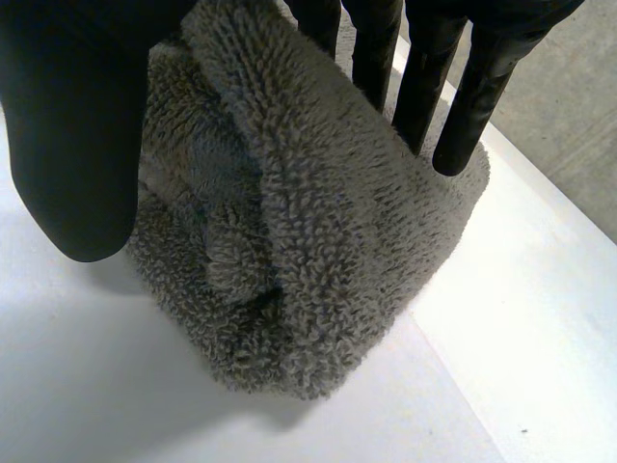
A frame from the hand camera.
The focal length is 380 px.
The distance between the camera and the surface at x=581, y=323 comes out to 26.6 cm.
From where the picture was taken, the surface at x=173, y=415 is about 9.6 cm away.
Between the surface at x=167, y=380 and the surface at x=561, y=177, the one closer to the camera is the surface at x=167, y=380.
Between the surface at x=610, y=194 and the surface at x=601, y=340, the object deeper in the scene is the surface at x=610, y=194.
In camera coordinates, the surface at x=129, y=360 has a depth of 9.9 cm.
